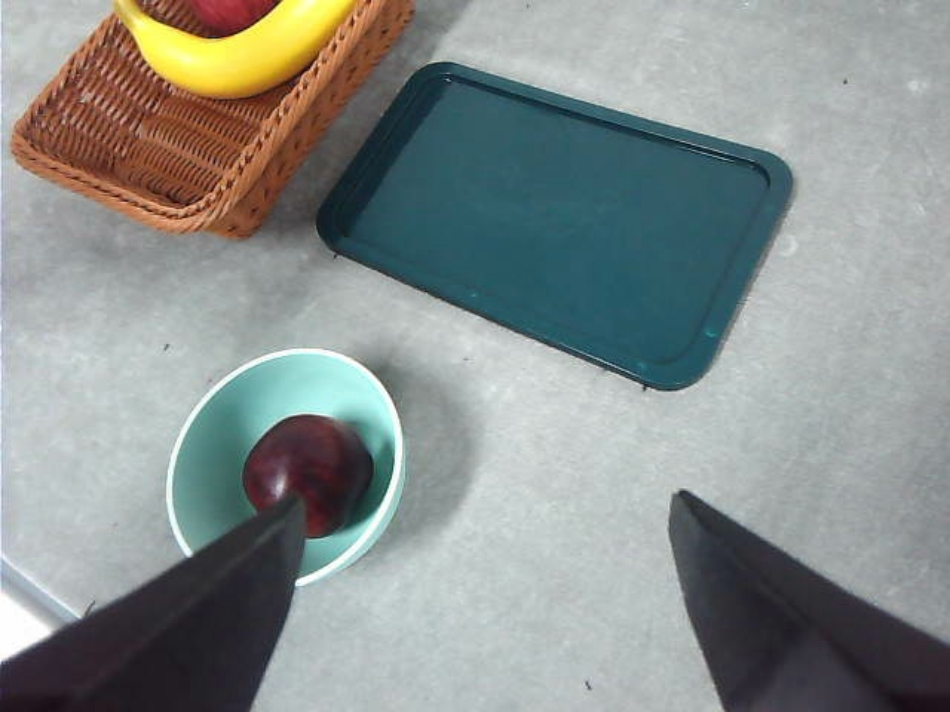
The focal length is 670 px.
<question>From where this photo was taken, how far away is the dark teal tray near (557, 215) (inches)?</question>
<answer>16.3in.</answer>
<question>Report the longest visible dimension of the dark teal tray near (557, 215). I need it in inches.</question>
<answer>10.7in.</answer>
